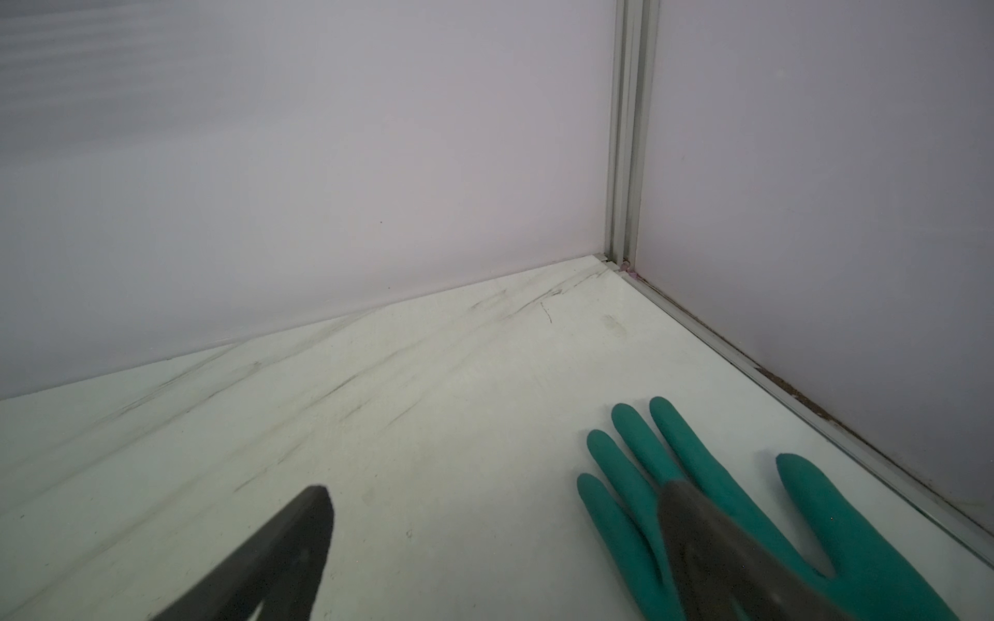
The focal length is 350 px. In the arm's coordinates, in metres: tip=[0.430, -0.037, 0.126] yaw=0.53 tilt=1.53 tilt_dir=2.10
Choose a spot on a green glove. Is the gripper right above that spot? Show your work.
Green glove: at (878, 587)
Spot straight below the gripper: below the image
Offset right in the image ≈ 0.150 m
Offset up in the image ≈ 0.014 m
Image right, in the arm's axes = (cos(yaw), sin(yaw)) = (cos(0.53), sin(0.53)) = (0.863, 0.506)
Image up, in the arm's axes = (-sin(yaw), cos(yaw)) = (-0.506, 0.863)
Move = offset right × image right + offset up × image up = 0.150 × (0.863, 0.506) + 0.014 × (-0.506, 0.863) = (0.122, 0.088) m
Target = tip + move = (0.430, -0.037) + (0.122, 0.088) = (0.552, 0.051) m
Length of the move = √(0.122² + 0.088²) = 0.150 m
Lined up (within 0.02 m)? 0.150 ≥ 0.02, so no
